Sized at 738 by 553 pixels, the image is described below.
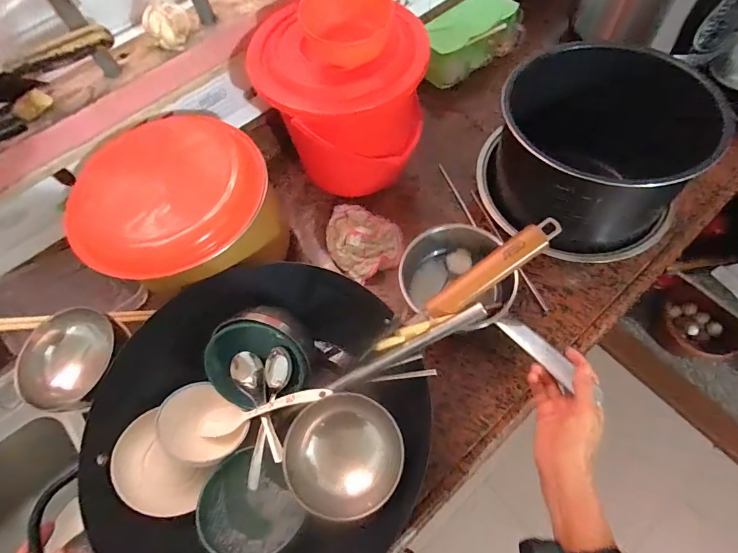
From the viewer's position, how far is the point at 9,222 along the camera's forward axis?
1.726ft

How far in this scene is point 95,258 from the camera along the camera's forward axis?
454 mm

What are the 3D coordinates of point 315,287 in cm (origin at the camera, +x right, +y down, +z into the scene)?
(-6.9, 1.5, 52.7)

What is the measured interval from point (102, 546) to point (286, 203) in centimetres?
47.8

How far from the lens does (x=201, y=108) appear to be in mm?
581

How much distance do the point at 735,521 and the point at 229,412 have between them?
59.86 inches

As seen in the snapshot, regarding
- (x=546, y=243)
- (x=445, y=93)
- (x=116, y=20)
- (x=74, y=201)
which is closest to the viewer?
(x=546, y=243)

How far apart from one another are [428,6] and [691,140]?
486 mm

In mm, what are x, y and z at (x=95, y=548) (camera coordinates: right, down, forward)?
(-263, 265, 393)

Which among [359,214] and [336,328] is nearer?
[336,328]

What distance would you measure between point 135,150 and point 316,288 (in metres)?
0.276

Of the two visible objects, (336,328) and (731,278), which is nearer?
(336,328)

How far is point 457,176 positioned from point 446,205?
66 millimetres

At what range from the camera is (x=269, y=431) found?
46.8 cm

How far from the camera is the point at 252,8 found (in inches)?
21.07

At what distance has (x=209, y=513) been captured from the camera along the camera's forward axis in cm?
43.3

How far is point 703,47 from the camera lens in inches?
23.17

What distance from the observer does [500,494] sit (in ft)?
3.221

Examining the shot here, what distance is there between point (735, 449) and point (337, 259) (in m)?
1.265

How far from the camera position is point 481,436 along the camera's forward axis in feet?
1.605

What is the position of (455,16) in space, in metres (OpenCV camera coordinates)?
(0.157, -0.465, 0.711)

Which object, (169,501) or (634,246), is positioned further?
(634,246)

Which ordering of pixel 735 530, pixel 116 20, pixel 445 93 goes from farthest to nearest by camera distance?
pixel 735 530, pixel 445 93, pixel 116 20
